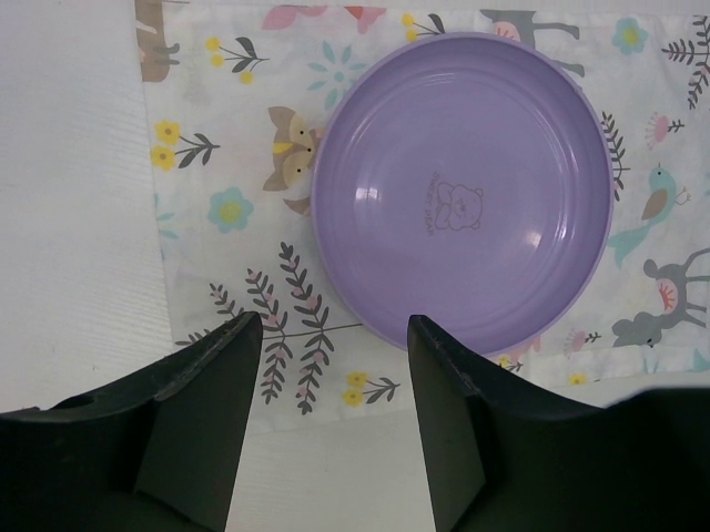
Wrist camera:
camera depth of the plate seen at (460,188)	283 millimetres
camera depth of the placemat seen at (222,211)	258 millimetres
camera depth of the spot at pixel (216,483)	103 millimetres
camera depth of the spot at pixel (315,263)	273 millimetres
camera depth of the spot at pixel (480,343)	289 millimetres
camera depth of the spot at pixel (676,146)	313 millimetres
